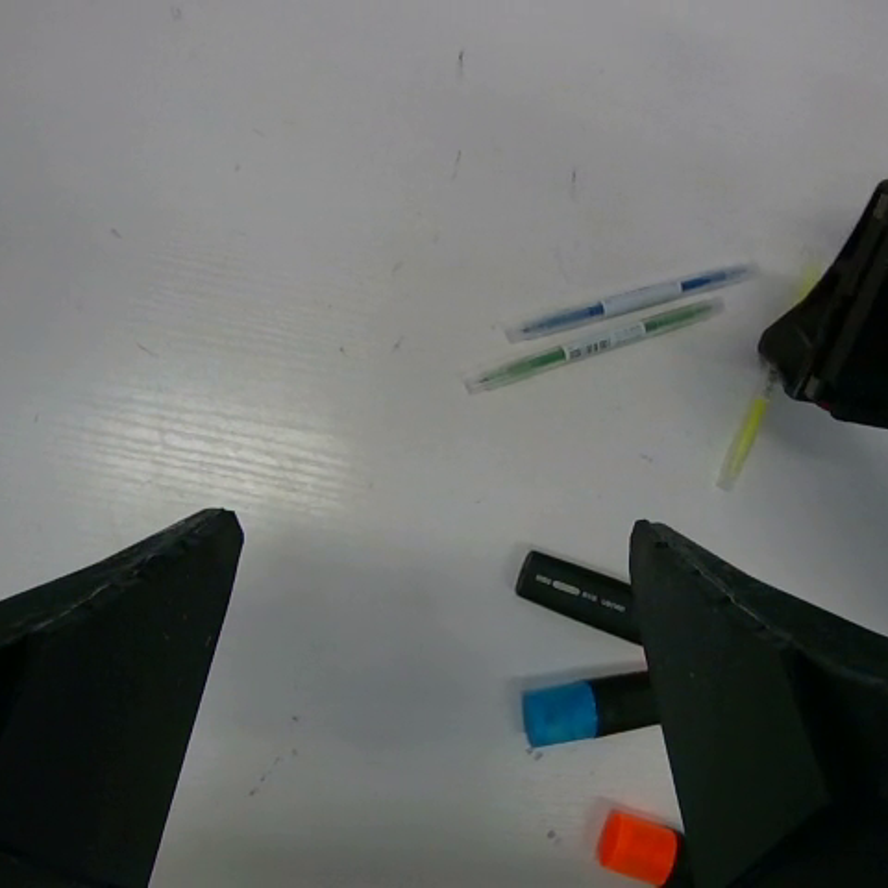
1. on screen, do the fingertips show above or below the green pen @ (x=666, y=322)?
below
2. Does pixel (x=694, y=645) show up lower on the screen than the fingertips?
yes
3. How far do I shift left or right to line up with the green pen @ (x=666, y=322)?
11.7 centimeters to the right
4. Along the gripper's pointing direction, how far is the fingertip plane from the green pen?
22.4 centimeters
